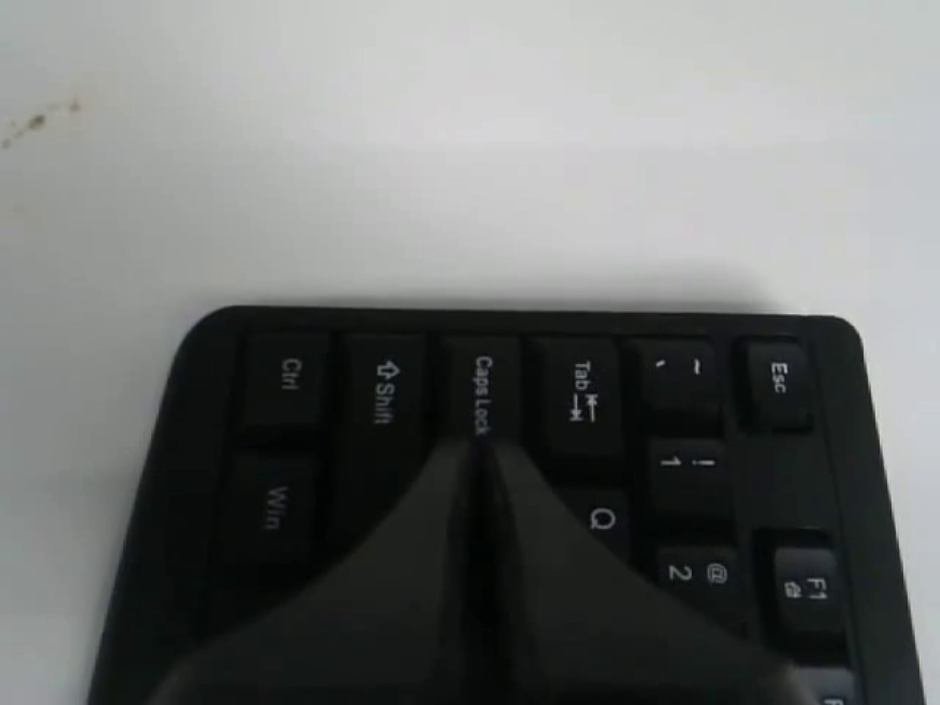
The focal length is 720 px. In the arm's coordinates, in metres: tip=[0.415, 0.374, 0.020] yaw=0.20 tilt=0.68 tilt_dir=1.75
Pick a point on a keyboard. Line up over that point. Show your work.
Keyboard: pixel (707, 441)
Spot straight below the gripper: (471, 532)
Gap right in the image: about 0.043 m
Gap up in the image: about 0.017 m
Image right, in the arm's axes = (cos(yaw), sin(yaw)) = (cos(0.20), sin(0.20)) = (0.980, 0.199)
Image up, in the arm's axes = (-sin(yaw), cos(yaw)) = (-0.199, 0.980)
Move = gap right * image right + gap up * image up = 0.043 * (0.980, 0.199) + 0.017 * (-0.199, 0.980) = (0.039, 0.025) m
Target = tip + move = (0.415, 0.374) + (0.039, 0.025) = (0.454, 0.399) m
Distance to move = sqrt(0.039^2 + 0.025^2) = 0.046 m
Lined up already (within 0.02 m)? 0.046 >= 0.02, so no
